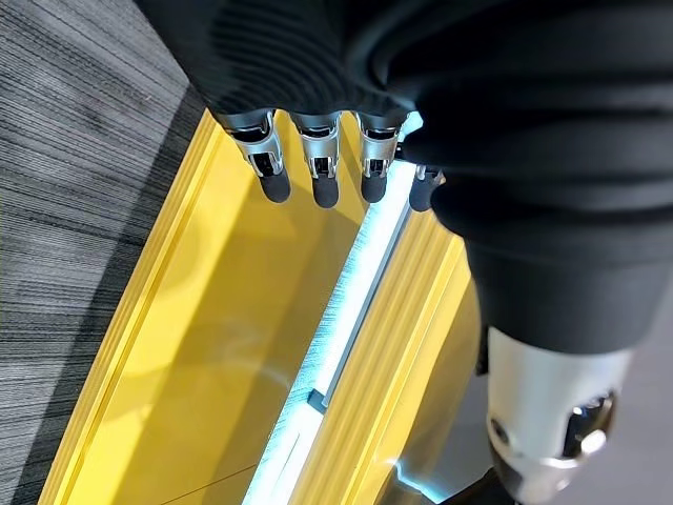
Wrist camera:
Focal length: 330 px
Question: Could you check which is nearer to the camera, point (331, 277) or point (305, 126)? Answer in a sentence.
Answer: Comparing how far point (331, 277) and point (305, 126) are from the camera, the nearer is point (305, 126).

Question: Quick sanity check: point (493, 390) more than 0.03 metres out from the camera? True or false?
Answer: true

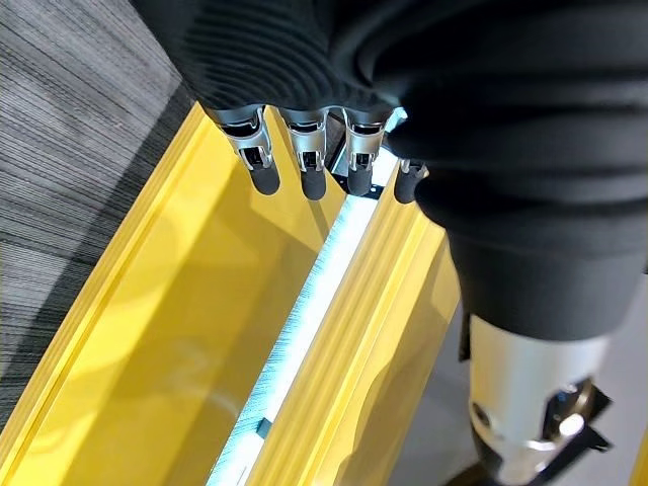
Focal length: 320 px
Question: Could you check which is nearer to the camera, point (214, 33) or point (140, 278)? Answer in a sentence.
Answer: Comparing how far point (214, 33) and point (140, 278) are from the camera, the nearer is point (214, 33).

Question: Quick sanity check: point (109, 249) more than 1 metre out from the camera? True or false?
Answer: false

